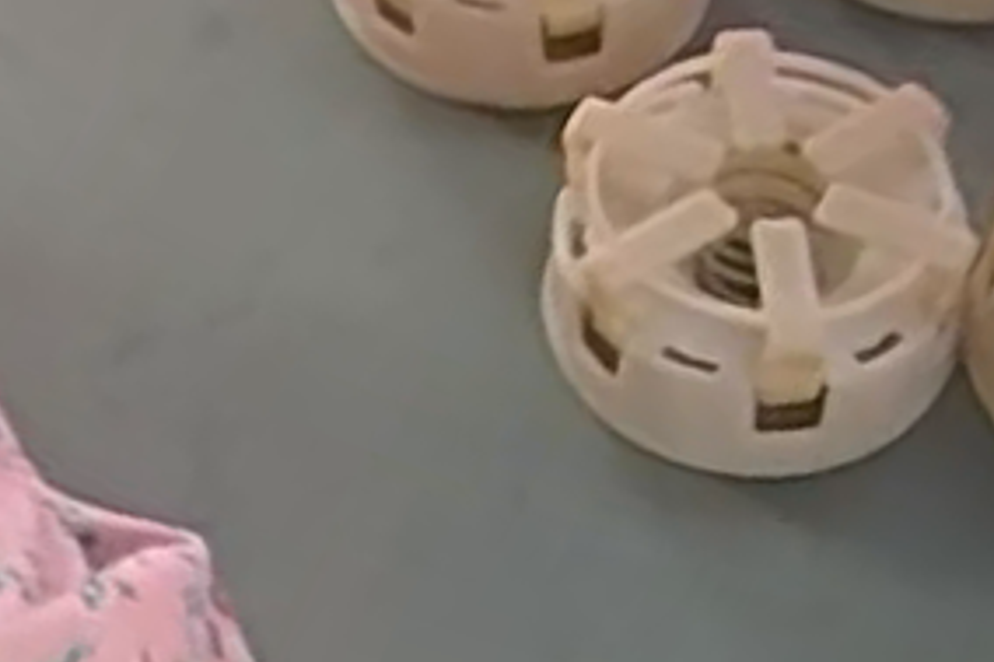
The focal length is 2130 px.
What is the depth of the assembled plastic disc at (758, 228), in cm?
34.0
